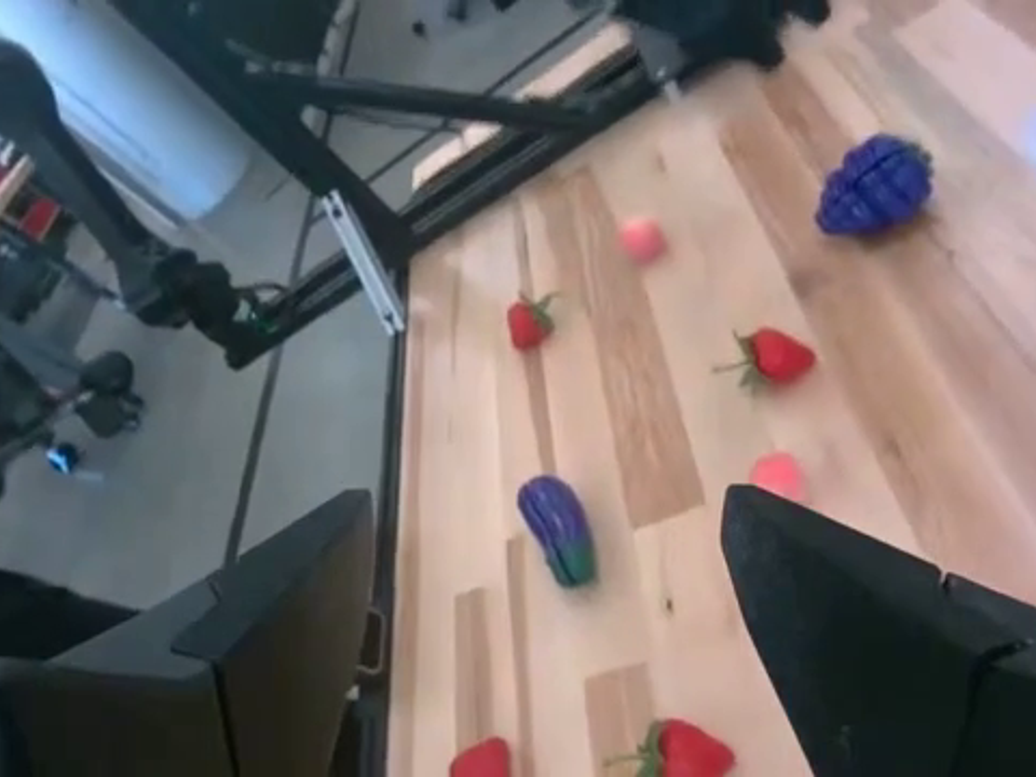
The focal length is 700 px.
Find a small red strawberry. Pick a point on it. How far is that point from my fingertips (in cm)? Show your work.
Where the fingertips would meet: pixel (551, 511), depth: about 10.9 cm
Small red strawberry: pixel (780, 359), depth: about 38.0 cm
Ahead = object depth - fingertip depth = 38.0 - 10.9 = 27.1 cm
Right of the fingertips: about 15.0 cm
Down from the fingertips: about -3.6 cm
Total distance = sqrt(ahead^2 + right^2 + down^2) = sqrt(27.1^2 + 15.0^2 + (-3.6)^2) = 31.2 cm
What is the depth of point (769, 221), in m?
0.468
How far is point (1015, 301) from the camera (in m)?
0.342
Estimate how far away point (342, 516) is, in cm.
9.4
